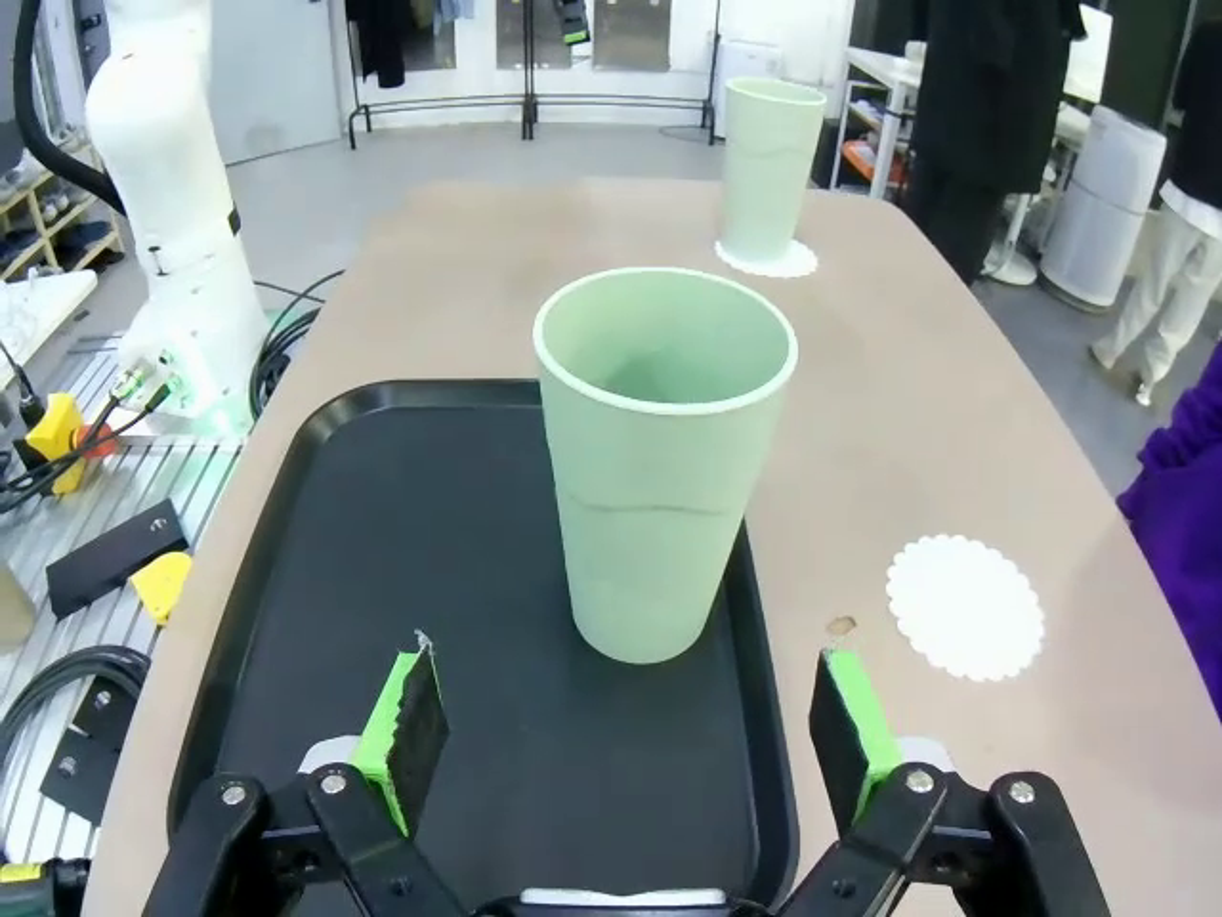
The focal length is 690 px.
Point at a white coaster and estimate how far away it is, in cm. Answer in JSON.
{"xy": [969, 612], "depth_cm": 33.4}
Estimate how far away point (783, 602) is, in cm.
33.9
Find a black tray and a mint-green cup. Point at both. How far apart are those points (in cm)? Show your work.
Black tray: pixel (592, 772), depth ≈ 27.1 cm
Mint-green cup: pixel (669, 363), depth ≈ 27.4 cm
Gap in the image plane ≈ 17.0 cm
Depth gap = 27.4 - 27.1 = 0.3 cm
Total distance = √(gap in the image plane² + depth gap²) = √(17.0² + 0.3²) = 17.0 cm
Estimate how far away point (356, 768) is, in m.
0.10
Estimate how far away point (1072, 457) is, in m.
0.43
